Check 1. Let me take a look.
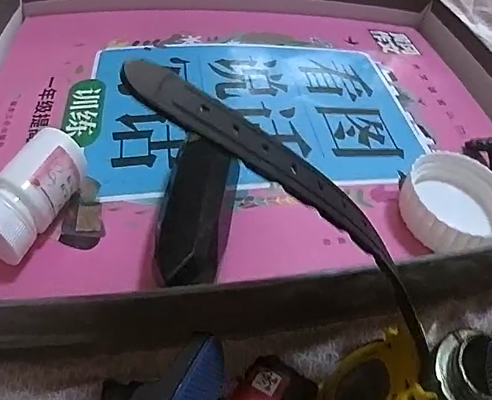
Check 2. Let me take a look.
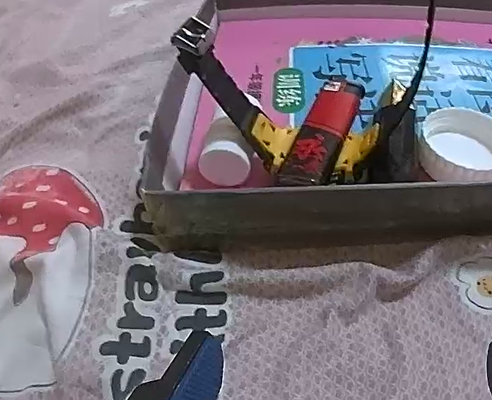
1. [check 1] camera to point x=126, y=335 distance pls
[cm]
About 13.7 centimetres
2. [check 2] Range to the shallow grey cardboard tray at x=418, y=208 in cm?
About 18.8 centimetres
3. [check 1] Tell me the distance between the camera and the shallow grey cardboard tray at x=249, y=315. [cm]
About 14.0 centimetres
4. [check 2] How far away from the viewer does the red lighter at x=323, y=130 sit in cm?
About 20.9 centimetres
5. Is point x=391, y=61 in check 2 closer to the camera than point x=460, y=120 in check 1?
No
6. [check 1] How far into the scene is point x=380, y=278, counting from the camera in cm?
About 13.7 centimetres
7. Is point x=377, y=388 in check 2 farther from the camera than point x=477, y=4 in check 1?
No
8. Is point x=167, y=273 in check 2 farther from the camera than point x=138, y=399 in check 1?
Yes
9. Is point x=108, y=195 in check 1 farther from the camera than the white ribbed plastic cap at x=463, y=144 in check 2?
No
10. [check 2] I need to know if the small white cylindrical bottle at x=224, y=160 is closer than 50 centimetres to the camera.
Yes
